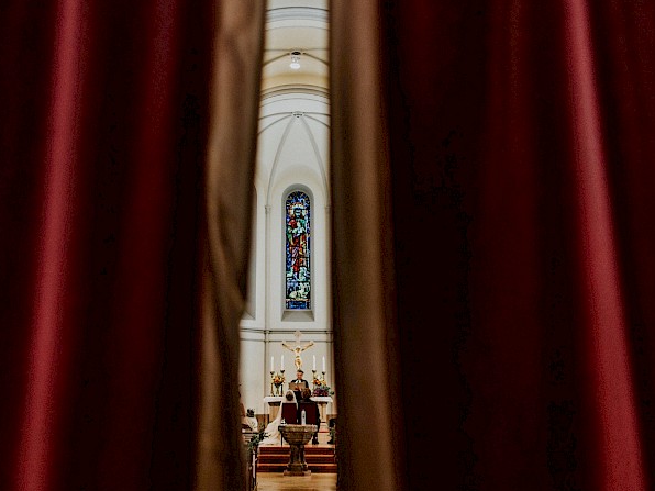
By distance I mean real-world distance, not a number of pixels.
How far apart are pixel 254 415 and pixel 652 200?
25.3 feet

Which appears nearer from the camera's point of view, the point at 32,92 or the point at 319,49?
the point at 32,92

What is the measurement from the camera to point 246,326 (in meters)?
9.36

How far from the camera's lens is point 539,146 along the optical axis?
1.20 metres

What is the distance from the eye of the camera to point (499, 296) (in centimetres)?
115

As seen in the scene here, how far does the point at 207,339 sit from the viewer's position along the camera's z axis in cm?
113

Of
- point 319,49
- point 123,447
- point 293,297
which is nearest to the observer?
point 123,447

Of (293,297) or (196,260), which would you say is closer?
(196,260)

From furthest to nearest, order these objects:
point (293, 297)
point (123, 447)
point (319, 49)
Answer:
point (293, 297)
point (319, 49)
point (123, 447)

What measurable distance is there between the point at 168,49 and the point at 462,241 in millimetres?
684

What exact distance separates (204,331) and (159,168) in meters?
0.32

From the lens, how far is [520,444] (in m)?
1.12

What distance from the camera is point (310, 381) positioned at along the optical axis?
9.50 meters

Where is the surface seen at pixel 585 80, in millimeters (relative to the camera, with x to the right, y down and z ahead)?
(491, -316, 1199)

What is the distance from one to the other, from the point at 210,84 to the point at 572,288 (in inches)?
30.7

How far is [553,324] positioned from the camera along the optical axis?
1.16 meters

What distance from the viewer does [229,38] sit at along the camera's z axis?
1.24 m

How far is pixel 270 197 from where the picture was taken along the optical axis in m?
10.6

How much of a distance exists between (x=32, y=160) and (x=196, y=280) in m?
0.42

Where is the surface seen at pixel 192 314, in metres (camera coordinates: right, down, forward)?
(-0.25, 0.13, 1.13)

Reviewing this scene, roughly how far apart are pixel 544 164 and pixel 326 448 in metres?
6.68

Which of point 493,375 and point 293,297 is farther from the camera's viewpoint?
point 293,297

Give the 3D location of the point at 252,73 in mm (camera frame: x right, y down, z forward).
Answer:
(-155, -354, 1250)
